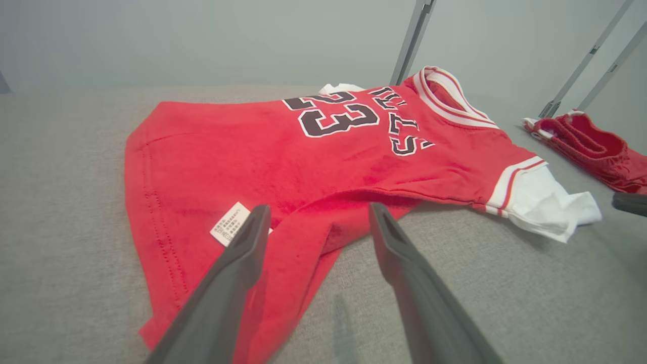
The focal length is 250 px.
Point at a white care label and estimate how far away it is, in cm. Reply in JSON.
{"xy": [225, 229], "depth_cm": 15.5}
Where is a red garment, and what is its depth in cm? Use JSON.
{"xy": [394, 145], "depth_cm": 25.0}
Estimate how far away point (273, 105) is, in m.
0.252
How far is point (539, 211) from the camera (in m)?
0.213
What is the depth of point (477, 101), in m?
0.495
